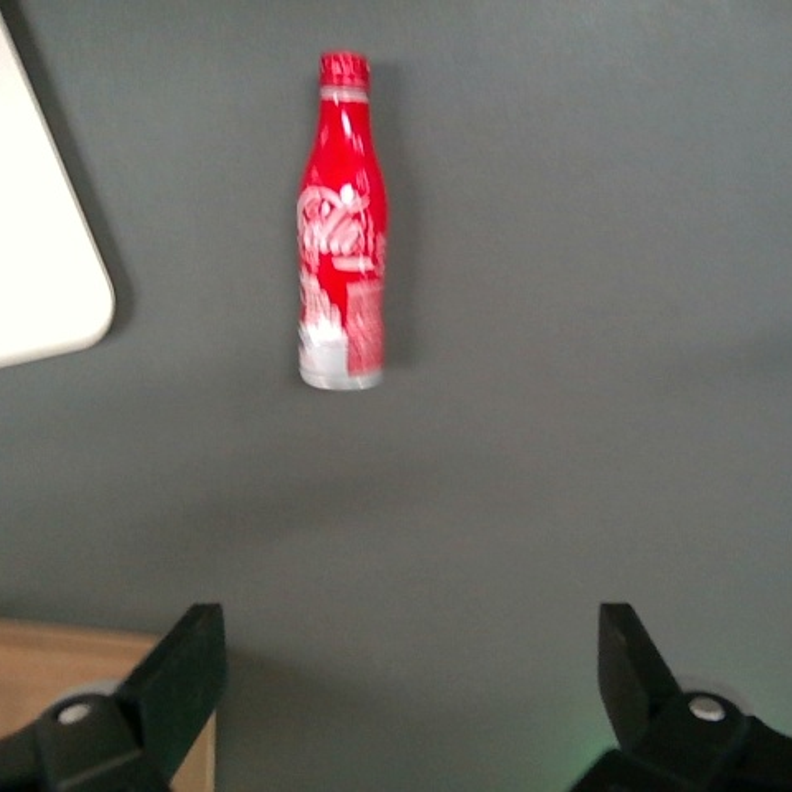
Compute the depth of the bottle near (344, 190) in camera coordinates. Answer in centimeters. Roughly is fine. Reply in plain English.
The camera is separated from the bottle near (344, 190) by 35 centimeters.
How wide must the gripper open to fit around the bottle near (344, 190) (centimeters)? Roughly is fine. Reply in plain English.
The real width of the bottle near (344, 190) is roughly 5 centimeters.
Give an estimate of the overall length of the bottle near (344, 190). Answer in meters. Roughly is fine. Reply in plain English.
Physically, the bottle near (344, 190) is about 0.18 meters in length.
